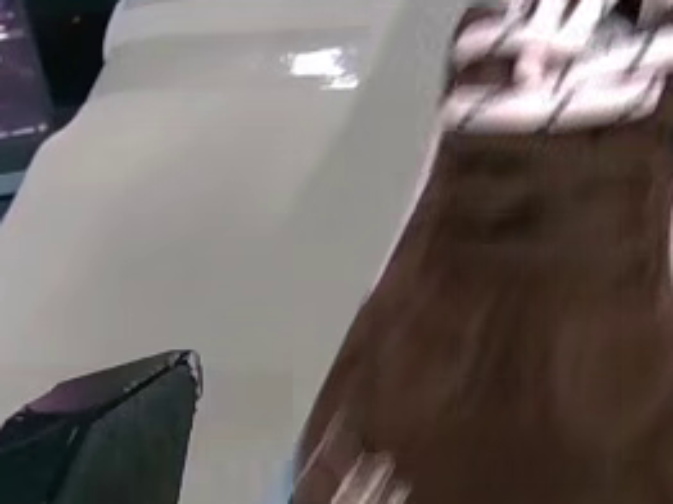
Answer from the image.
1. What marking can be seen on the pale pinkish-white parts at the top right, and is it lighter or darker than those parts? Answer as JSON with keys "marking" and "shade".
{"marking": "stripes", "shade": "darker"}
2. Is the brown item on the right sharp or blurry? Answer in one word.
Blurry
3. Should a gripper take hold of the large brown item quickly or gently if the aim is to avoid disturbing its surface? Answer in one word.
Gently
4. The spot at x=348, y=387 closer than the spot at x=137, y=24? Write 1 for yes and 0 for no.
1
